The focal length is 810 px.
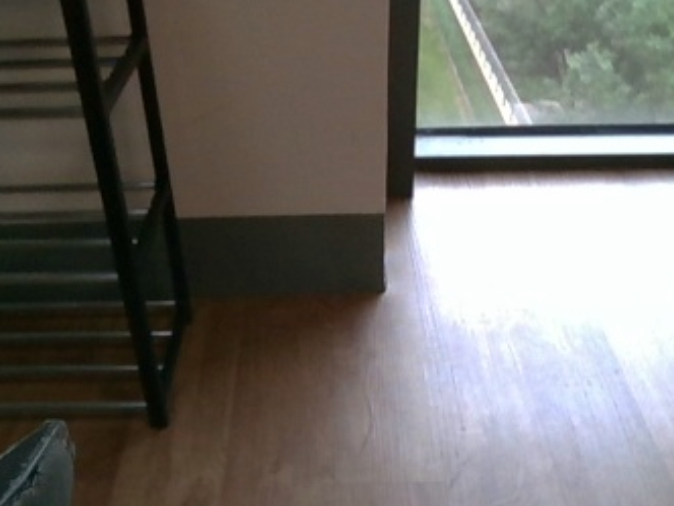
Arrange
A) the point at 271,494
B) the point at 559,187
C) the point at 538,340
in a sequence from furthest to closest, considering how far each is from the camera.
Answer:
1. the point at 559,187
2. the point at 538,340
3. the point at 271,494

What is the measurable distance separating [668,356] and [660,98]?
0.657 metres

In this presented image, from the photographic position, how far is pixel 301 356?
92.9 cm

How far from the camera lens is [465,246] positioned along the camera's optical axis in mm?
1128

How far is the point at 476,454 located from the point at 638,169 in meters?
0.717

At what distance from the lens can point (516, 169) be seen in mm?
1329

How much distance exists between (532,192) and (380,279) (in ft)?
1.165

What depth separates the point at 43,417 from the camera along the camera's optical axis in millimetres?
855

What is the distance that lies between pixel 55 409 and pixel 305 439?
0.273 metres

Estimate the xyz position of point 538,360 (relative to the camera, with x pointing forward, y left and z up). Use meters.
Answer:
(0.923, -0.231, -0.123)

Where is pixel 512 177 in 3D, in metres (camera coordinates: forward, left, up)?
(1.304, -0.283, 0.121)

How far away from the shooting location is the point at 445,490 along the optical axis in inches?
29.99

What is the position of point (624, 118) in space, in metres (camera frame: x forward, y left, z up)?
(1.437, -0.511, 0.239)

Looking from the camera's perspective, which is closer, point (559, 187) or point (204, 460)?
point (204, 460)

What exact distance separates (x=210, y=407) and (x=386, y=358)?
8.20 inches

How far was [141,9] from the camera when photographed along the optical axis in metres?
0.810

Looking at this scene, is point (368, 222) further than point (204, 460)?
Yes

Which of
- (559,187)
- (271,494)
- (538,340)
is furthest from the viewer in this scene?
(559,187)

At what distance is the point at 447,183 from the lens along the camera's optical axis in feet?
4.219

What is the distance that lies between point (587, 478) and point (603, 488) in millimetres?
18

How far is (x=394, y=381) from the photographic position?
2.926 feet

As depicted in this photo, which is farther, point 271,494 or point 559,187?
point 559,187

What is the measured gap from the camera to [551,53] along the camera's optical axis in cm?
137.7
